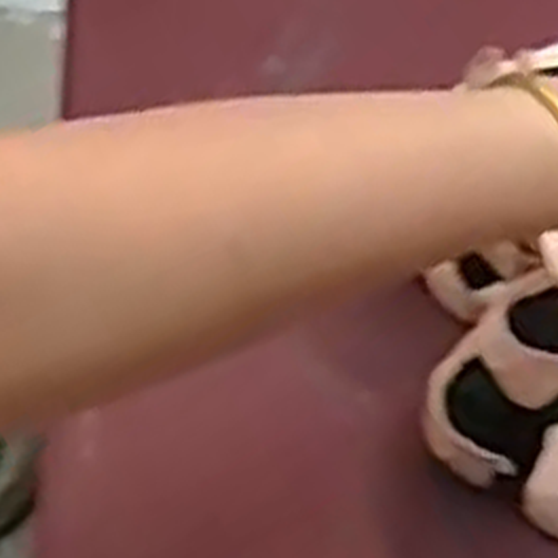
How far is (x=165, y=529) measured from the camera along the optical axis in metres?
0.56

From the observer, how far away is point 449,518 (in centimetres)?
58.1

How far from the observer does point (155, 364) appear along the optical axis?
1.176 feet

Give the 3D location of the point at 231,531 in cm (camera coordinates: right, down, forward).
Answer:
(-1.8, 9.7, 55.8)

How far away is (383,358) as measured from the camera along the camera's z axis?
0.64m

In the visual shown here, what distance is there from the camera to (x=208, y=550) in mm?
551

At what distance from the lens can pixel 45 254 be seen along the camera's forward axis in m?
0.32

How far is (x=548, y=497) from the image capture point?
528 millimetres

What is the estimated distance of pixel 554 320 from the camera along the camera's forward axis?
1.962 feet

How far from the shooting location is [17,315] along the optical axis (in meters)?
0.33
